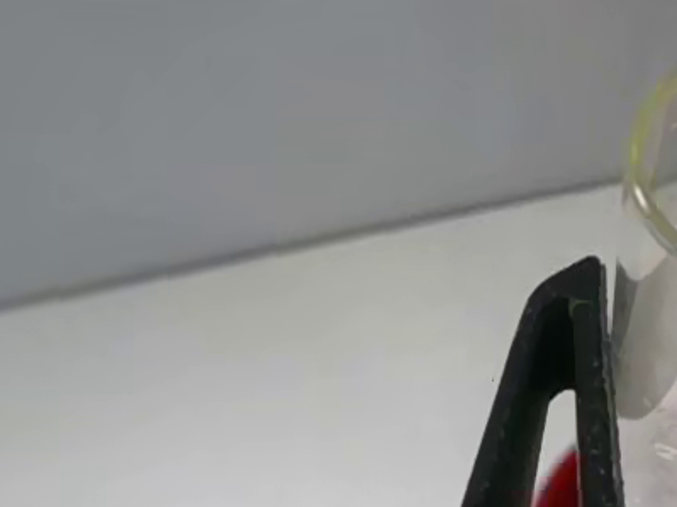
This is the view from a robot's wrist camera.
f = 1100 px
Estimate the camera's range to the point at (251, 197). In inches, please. 18.3 in.
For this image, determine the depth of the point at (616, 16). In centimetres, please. 37.5 cm.
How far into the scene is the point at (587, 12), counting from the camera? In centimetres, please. 37.5 cm.
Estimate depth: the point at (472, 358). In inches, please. 16.5 in.
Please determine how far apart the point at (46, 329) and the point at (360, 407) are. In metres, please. 0.165 m.
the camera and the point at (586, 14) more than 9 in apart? Yes.
